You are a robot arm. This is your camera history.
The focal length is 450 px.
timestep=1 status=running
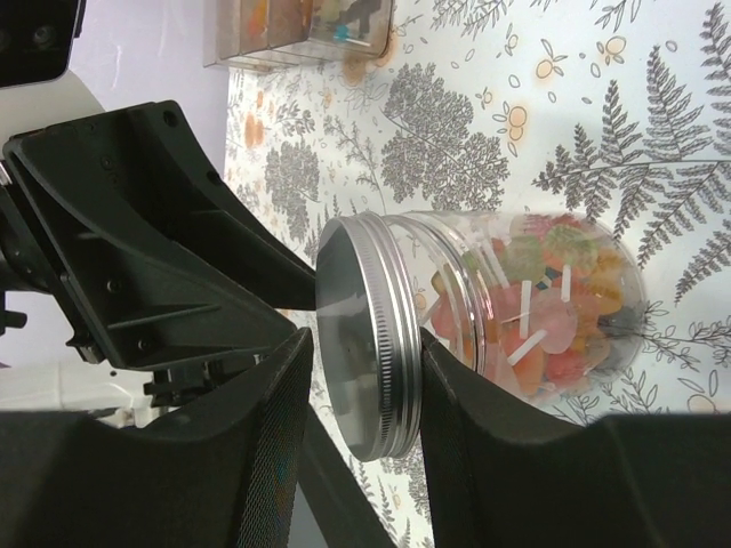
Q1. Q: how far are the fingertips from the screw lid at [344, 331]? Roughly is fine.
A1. approx. 6 mm

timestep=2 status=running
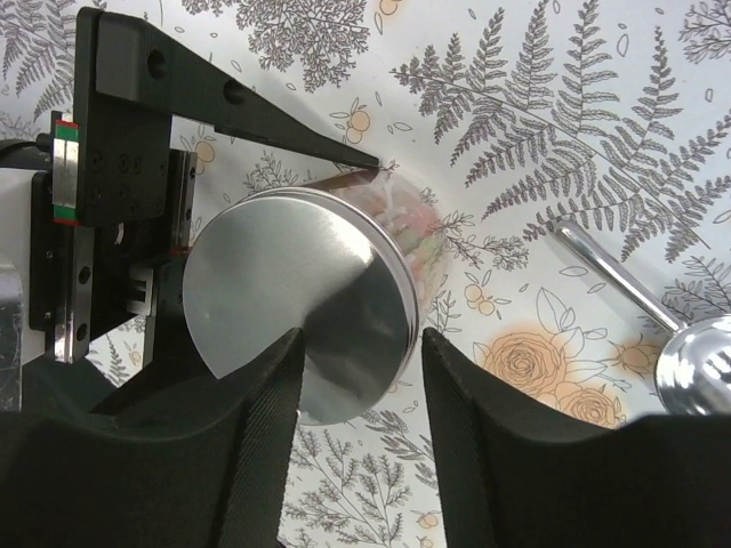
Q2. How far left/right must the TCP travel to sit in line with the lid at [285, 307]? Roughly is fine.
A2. left: 26 mm

